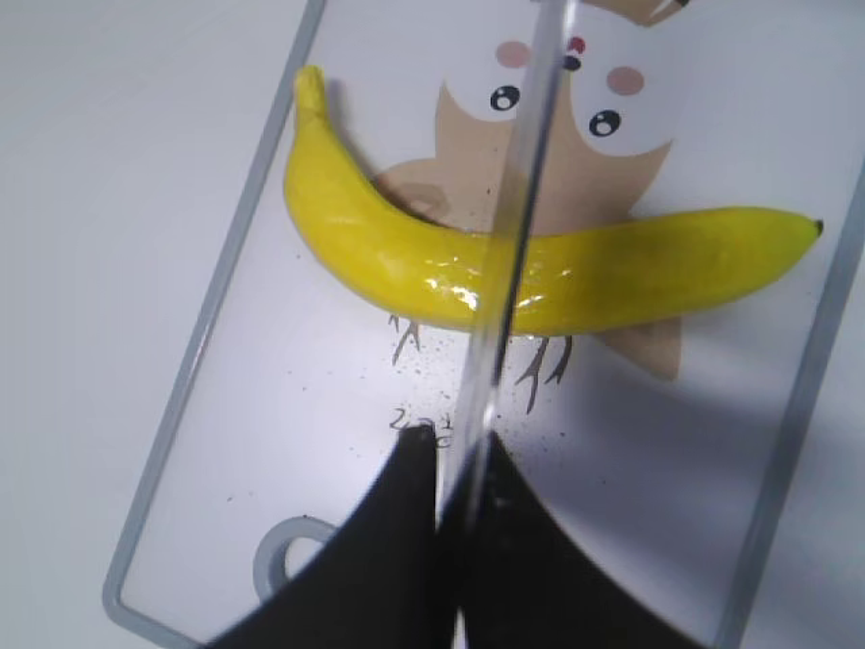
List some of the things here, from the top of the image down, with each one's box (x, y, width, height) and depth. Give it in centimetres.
white cutting board: [120, 0, 745, 642], 25.7 cm
yellow banana: [284, 66, 538, 269], 20.1 cm

